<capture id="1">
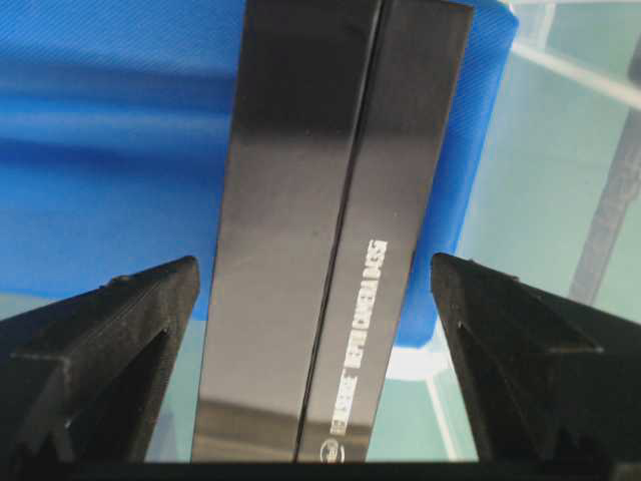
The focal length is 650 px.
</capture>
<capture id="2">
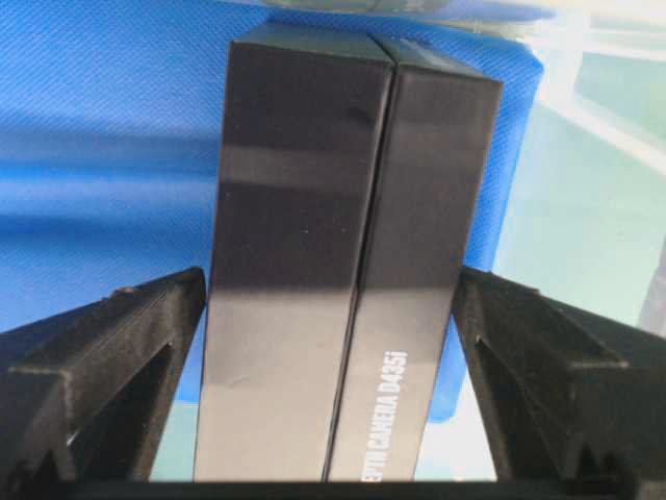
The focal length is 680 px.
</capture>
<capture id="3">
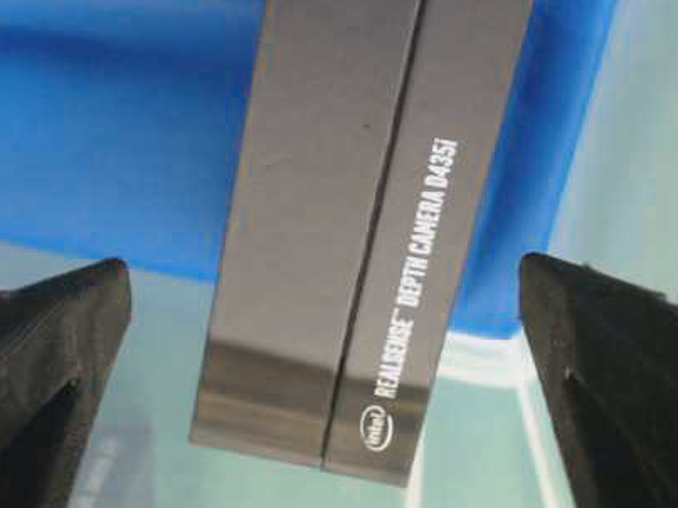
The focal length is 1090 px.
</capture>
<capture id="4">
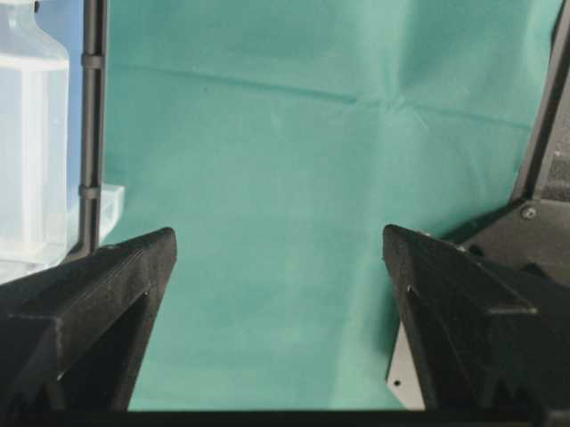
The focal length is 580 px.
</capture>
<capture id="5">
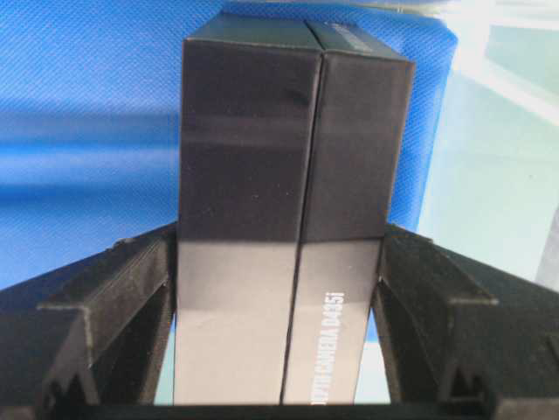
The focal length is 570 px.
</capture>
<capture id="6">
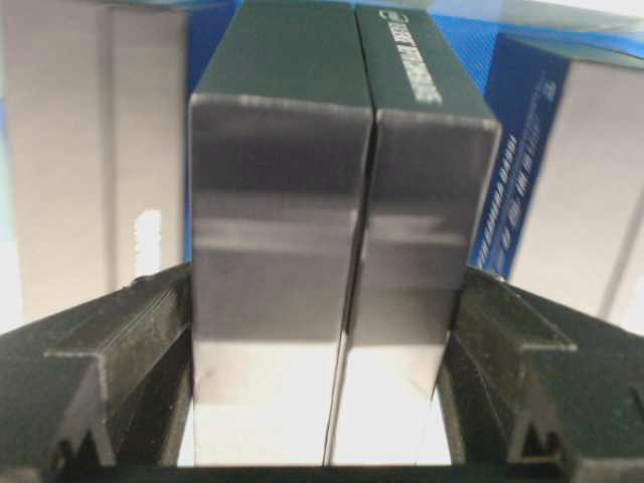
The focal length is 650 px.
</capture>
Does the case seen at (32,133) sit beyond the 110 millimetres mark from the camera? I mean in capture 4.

yep

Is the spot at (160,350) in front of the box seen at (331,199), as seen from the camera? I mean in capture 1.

yep

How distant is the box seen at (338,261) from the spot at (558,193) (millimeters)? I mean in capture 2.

143 millimetres

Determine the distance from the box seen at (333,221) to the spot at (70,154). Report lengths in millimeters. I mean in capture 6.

106 millimetres

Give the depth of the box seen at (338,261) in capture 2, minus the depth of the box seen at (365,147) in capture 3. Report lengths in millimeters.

-88 millimetres

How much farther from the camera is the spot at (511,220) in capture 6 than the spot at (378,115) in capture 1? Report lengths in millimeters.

43 millimetres

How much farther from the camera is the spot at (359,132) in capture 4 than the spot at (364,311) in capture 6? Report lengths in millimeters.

230 millimetres

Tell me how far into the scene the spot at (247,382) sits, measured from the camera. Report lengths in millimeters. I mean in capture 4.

428 millimetres

